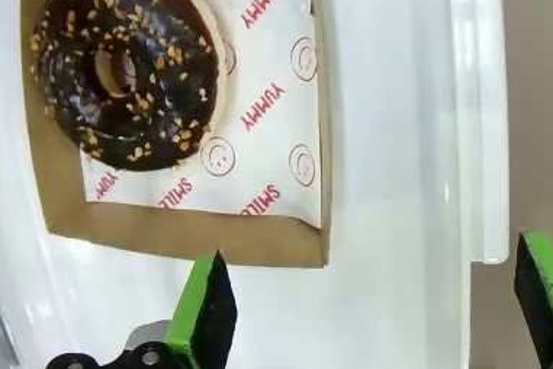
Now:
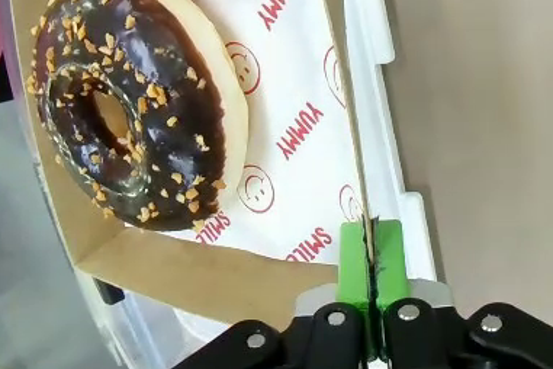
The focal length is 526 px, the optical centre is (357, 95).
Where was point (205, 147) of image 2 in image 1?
moved
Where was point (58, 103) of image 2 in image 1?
moved
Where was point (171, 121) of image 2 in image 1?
moved
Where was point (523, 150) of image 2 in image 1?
out of view
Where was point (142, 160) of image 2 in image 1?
moved
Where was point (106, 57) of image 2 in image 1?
moved
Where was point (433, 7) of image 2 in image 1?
out of view
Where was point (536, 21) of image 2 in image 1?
out of view
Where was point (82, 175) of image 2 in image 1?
moved
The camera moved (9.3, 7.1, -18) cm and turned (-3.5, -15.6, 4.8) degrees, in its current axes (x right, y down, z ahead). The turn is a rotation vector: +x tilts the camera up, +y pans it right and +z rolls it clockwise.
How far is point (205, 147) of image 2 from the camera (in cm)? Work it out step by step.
In image 1: it moved, so can't triangulate
Depth ≈ 15.3 cm
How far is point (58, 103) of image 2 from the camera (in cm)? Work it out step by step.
In image 1: it moved, so can't triangulate
Depth ≈ 16.4 cm
